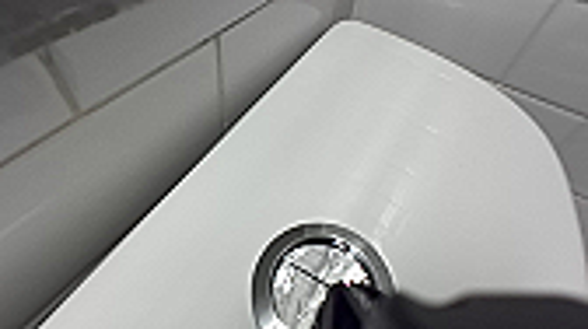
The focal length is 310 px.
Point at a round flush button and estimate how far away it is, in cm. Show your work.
Pixel: (320, 257)
Edges: (252, 299), (370, 247)
Size in the image = sqrt((370 - 252)^2 + (299 - 247)^2) = 129 px
True size ≈ 6.0 cm
Depth = focal length * true size / size in the image = 310 * 6.0 / 129 = 14.4 cm
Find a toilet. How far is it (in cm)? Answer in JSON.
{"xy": [383, 159], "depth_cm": 19.1}
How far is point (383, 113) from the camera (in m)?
0.22
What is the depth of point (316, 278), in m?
0.14
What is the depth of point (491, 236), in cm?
16.1
